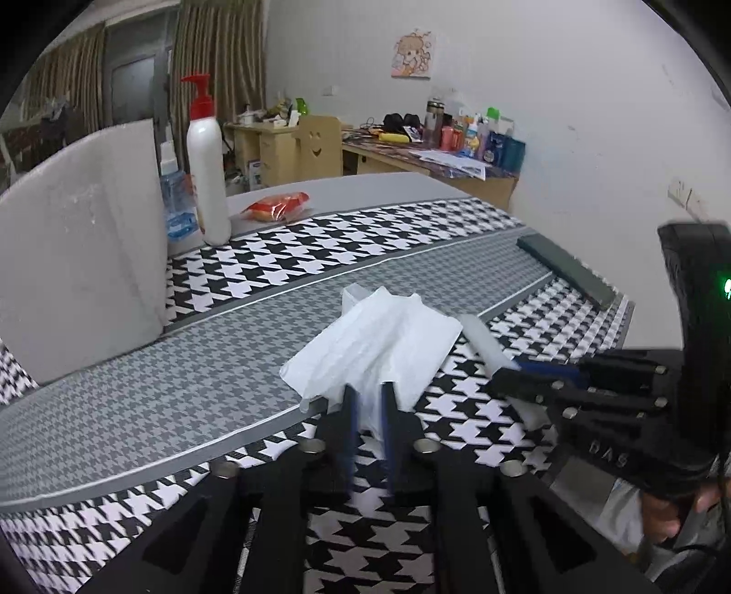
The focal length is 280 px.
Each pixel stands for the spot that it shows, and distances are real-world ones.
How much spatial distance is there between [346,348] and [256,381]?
0.200ft

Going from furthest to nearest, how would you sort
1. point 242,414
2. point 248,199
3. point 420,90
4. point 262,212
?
point 420,90 → point 248,199 → point 262,212 → point 242,414

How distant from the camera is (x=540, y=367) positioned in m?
0.153

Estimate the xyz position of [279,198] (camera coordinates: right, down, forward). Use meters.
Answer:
(-0.112, -0.153, 0.326)

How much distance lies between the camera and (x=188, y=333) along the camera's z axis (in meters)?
0.186

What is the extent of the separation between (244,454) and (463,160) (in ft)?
3.372

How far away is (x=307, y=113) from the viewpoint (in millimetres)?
1955

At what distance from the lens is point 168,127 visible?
2.132 m

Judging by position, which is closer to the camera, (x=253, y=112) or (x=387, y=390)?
(x=387, y=390)

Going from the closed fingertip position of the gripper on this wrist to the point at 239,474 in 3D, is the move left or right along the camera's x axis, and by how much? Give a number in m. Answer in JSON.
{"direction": "left", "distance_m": 0.037}

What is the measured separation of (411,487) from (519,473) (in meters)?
0.032

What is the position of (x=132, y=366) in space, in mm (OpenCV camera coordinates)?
(-176, 36, 155)

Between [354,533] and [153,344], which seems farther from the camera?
[153,344]

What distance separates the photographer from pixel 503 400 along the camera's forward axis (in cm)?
16.9

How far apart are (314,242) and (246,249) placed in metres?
0.076

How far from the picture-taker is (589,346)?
21.5 centimetres

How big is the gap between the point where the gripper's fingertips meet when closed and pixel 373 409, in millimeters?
28

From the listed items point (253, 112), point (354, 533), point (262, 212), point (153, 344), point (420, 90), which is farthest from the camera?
point (253, 112)

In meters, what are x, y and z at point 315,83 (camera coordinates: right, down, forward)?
(-0.436, -1.955, 1.709)

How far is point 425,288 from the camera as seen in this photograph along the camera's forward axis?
0.250 metres

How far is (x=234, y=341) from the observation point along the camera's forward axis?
18.6 cm

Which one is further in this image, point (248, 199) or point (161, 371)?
point (248, 199)

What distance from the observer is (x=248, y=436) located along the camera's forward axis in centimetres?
13.7

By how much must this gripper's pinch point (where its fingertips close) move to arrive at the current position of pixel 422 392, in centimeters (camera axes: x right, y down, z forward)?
(3.4, 1.1, 3.8)

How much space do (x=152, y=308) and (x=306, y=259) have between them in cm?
15.3

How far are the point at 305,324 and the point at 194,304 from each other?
0.338 ft

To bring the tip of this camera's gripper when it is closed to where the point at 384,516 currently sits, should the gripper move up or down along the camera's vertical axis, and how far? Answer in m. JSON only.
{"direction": "down", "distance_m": 0.063}
